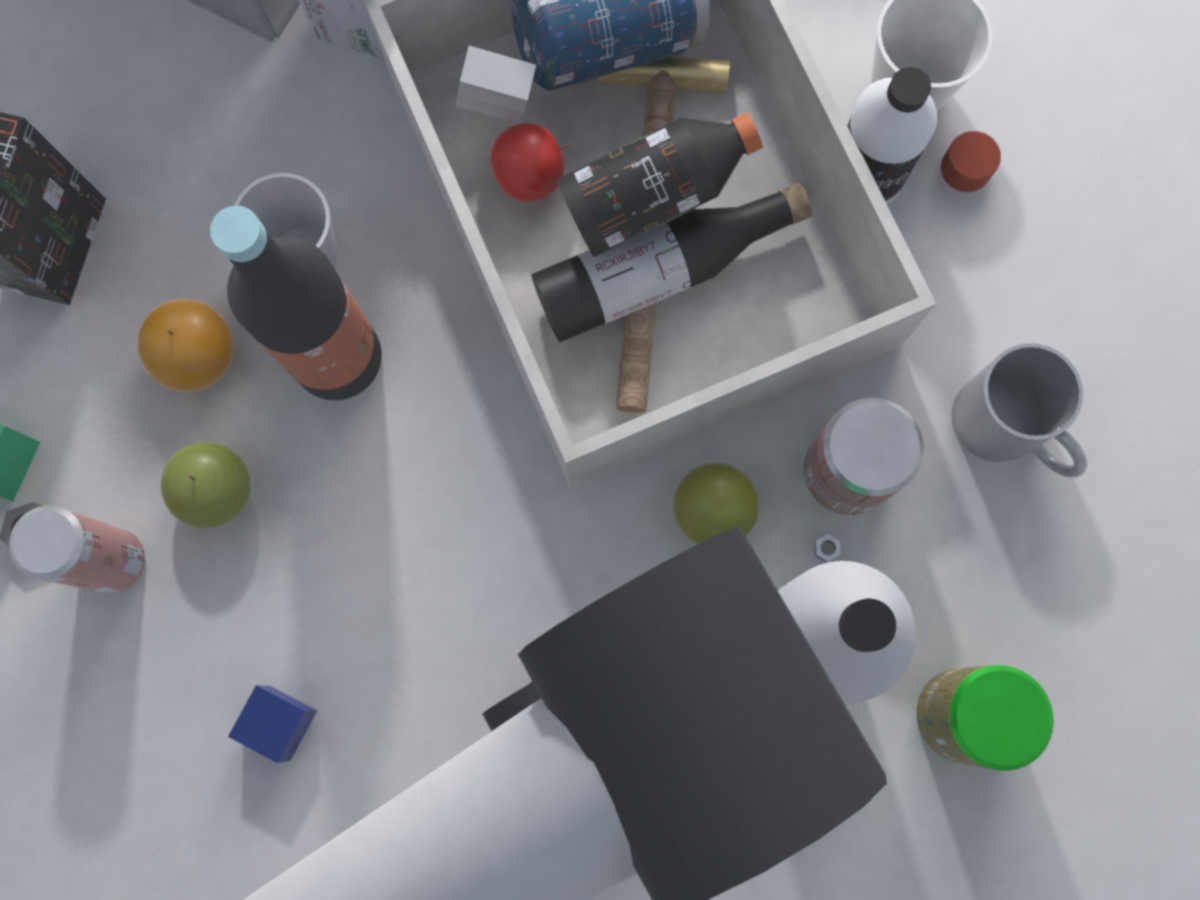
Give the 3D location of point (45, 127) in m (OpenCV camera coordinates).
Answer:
(-0.480, -0.279, 1.126)

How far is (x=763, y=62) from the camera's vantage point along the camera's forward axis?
1092mm

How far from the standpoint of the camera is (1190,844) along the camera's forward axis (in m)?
1.01

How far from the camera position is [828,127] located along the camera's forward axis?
100.5cm

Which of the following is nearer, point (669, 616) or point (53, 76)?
point (669, 616)

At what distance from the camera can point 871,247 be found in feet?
3.36

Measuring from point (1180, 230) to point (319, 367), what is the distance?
72.4cm

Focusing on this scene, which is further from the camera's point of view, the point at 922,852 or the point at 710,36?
the point at 710,36

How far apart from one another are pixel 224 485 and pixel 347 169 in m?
0.30

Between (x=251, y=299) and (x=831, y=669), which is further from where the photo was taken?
(x=251, y=299)

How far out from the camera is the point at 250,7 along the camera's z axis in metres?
1.09

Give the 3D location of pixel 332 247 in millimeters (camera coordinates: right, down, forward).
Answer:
(-218, -165, 1061)

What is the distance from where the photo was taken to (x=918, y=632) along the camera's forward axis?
104.1cm

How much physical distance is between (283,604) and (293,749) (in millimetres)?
115

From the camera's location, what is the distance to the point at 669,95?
43.29 inches

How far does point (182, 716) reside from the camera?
1.03m

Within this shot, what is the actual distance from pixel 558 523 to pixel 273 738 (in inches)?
10.87
